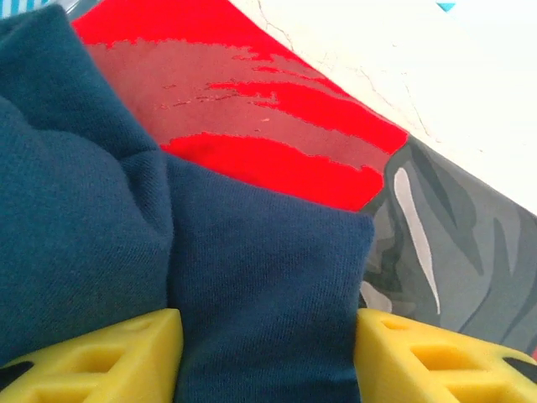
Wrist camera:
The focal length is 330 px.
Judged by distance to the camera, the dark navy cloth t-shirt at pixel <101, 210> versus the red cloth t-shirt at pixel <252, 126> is closer.
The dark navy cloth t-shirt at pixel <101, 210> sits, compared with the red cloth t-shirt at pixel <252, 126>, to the left in the photo.
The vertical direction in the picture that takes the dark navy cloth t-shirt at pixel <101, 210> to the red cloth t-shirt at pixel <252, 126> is up.
